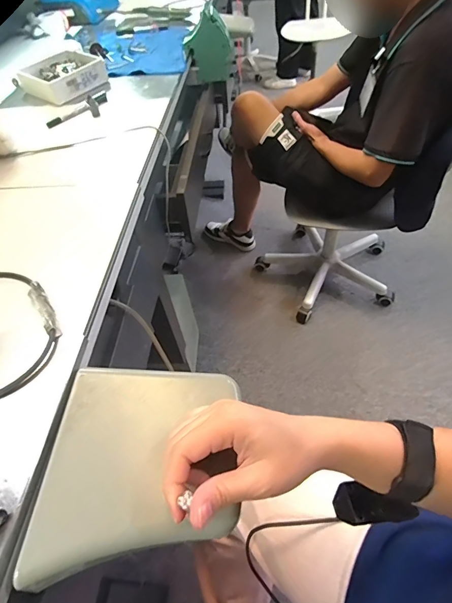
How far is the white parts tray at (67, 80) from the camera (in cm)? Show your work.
Opposite edges: (25, 93), (104, 61)
Physical size ≈ 17.8 cm
Size in pixels = sqrt((104 - 25)^2 + (93 - 61)^2) = 85 px
Focal length ≈ 350 px
Distance from the camera = focal length * physical size / size in pixels = 350 * 17.8 / 85 = 73.3 cm
